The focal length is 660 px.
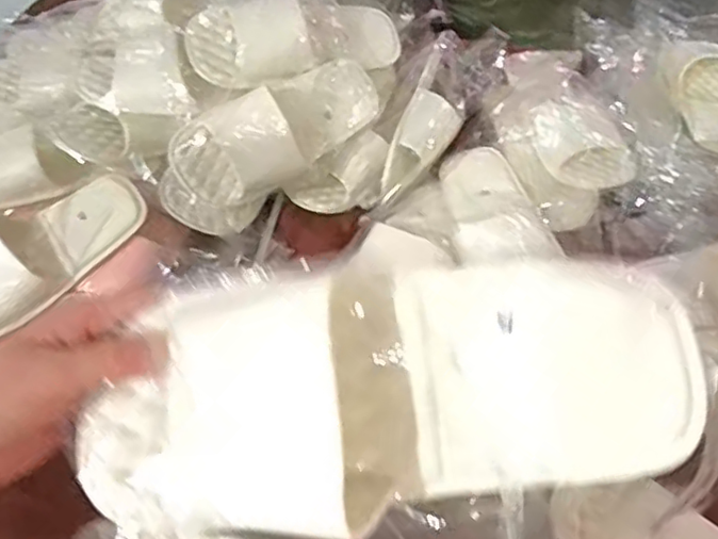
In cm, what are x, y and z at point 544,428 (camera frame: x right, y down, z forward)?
(7.7, 6.6, 28.9)

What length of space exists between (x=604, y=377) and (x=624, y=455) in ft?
0.10

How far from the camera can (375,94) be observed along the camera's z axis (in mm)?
758

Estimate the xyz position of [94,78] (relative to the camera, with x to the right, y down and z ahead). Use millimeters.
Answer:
(-295, -213, 705)

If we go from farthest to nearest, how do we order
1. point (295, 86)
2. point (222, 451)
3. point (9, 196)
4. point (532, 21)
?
point (532, 21) > point (295, 86) > point (9, 196) > point (222, 451)

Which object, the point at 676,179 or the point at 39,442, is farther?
the point at 676,179

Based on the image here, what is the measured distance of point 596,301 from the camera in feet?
0.96

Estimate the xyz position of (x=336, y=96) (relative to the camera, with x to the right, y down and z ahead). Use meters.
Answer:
(-0.026, -0.196, 0.738)

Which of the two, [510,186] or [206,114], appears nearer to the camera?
[206,114]

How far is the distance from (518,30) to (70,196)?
1663mm

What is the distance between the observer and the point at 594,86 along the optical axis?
804mm

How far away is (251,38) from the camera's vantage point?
2.240ft

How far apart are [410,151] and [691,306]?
314mm

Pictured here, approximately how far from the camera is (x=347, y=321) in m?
0.30

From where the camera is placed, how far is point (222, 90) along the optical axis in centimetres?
67.0

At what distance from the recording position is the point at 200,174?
2.190 feet

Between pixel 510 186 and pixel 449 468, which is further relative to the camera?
pixel 510 186

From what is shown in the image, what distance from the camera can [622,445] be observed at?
0.28 meters

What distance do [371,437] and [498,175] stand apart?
20.30 inches

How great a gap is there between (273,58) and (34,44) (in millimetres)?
377

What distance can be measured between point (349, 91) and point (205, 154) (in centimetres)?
18.6

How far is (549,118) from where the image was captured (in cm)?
75.1

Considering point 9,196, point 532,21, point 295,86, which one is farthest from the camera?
point 532,21
